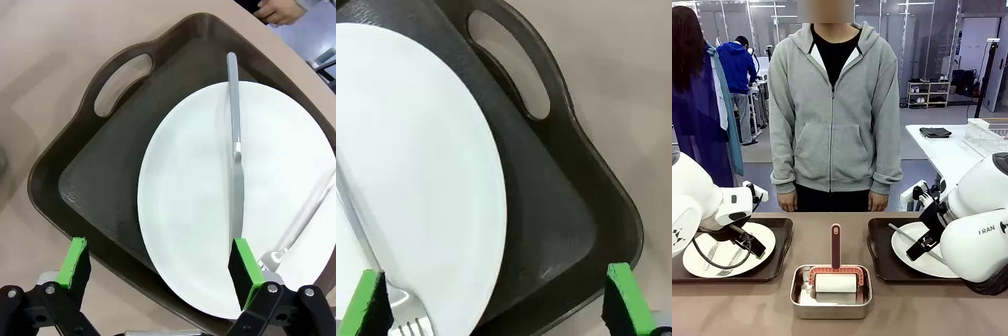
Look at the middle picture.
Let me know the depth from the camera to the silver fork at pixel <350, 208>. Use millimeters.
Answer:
247 millimeters
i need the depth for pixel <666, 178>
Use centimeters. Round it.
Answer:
24 centimeters
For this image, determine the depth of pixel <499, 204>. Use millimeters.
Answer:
220 millimeters
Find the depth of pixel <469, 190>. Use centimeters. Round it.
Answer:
23 centimeters
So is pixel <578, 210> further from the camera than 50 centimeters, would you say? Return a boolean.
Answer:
false
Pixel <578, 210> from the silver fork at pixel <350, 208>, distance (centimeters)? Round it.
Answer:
15 centimeters
